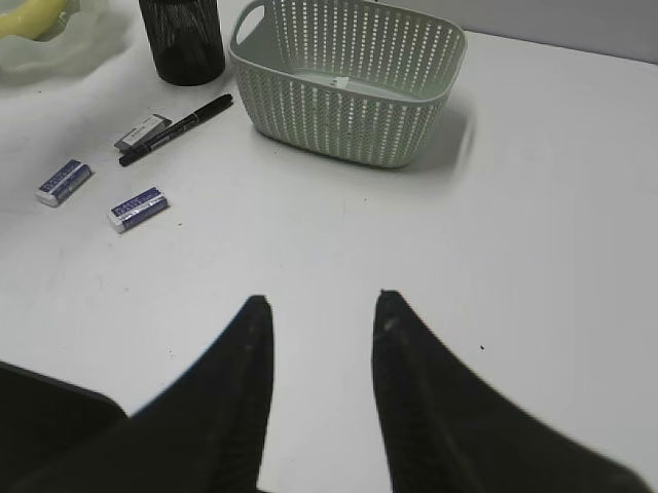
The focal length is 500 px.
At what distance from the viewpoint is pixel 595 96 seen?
1.883 ft

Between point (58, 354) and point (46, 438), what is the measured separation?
0.189 feet

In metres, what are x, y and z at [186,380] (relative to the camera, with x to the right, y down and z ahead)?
(-0.023, 0.025, 0.082)

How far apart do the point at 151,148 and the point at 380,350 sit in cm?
43.6

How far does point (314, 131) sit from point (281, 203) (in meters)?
0.074

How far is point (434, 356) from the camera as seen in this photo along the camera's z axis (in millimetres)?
89

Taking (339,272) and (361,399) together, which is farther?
(339,272)

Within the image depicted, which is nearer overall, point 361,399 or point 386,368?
point 386,368

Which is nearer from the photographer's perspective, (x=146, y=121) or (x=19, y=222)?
(x=19, y=222)

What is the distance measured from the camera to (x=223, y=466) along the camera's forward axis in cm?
6.4

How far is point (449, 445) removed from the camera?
0.064 m

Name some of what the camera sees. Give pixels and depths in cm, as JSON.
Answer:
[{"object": "erasers", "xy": [138, 206], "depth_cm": 43.1}, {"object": "basket", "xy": [350, 112], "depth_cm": 42.9}, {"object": "pen", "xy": [174, 129], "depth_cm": 50.2}]

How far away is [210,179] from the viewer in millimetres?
470

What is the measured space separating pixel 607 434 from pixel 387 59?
39.8 cm

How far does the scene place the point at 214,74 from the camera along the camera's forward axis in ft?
1.853

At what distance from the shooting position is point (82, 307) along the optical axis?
0.382 metres

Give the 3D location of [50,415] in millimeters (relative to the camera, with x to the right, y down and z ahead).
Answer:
(-182, 123, 331)

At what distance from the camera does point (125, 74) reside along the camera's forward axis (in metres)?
0.566
